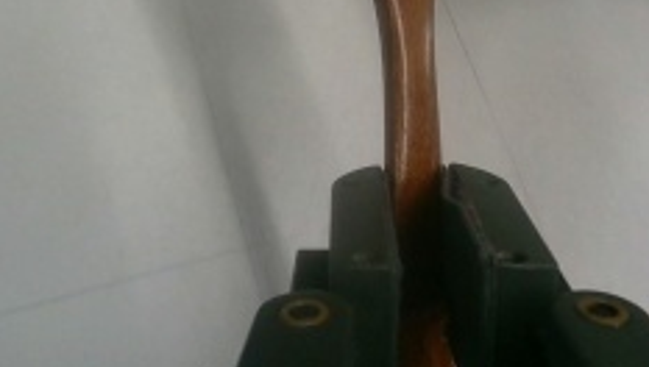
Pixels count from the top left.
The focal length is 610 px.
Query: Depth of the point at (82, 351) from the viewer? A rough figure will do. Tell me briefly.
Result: Its depth is about 18 centimeters.
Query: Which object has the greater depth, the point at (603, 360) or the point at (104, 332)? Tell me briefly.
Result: It's the point at (104, 332).
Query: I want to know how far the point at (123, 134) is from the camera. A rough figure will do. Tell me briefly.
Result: 20 centimeters from the camera.
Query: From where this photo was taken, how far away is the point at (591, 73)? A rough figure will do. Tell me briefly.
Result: Maybe 22 centimeters.
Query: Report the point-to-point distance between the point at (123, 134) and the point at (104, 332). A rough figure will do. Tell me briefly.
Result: About 6 centimeters, straight-line.
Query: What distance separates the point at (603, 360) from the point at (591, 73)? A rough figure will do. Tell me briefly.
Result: ~18 centimeters
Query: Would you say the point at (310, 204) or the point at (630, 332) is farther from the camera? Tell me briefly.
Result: The point at (310, 204) is deeper.
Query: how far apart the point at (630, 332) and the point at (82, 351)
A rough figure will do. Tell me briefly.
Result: I get 15 centimeters.
